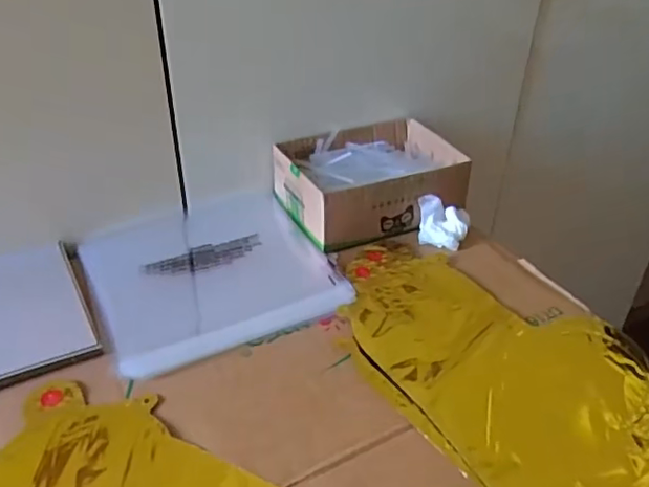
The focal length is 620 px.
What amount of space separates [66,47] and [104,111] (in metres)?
0.070

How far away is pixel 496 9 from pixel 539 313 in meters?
0.392

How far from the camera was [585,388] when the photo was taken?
19.65 inches

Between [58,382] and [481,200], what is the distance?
0.635m

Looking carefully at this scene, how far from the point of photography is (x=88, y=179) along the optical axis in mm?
668

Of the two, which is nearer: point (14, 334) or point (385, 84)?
point (14, 334)

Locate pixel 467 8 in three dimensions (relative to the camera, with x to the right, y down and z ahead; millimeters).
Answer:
(174, -287, 747)

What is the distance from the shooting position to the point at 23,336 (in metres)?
0.624

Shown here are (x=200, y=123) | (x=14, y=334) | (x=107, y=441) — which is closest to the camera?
(x=107, y=441)

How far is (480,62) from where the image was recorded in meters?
0.787

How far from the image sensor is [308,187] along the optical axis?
2.064 ft

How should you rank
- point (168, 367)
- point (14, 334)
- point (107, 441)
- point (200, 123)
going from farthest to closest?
point (200, 123) > point (14, 334) > point (168, 367) > point (107, 441)

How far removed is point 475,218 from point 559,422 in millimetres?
487

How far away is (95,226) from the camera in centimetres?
67.5

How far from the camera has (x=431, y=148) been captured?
2.406 feet

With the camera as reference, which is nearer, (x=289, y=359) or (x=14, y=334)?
(x=289, y=359)

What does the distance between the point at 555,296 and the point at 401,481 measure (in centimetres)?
26.3

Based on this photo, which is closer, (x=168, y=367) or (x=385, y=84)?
(x=168, y=367)

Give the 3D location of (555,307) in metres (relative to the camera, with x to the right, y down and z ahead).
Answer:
(0.220, 0.061, 0.580)

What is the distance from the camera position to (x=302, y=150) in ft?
2.314

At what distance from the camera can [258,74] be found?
0.789 metres

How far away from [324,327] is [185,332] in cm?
12.1

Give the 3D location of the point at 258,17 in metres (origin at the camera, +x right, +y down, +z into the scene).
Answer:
(-0.080, -0.279, 0.771)
